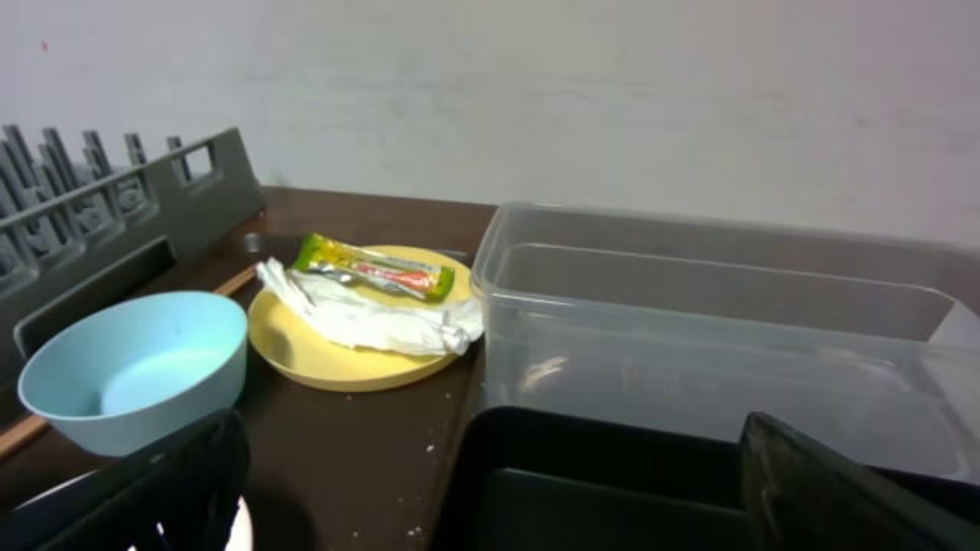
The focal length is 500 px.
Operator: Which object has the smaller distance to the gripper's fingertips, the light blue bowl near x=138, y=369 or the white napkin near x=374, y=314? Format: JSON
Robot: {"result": "white napkin"}
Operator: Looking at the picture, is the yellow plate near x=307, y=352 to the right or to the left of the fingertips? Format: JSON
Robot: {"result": "left"}
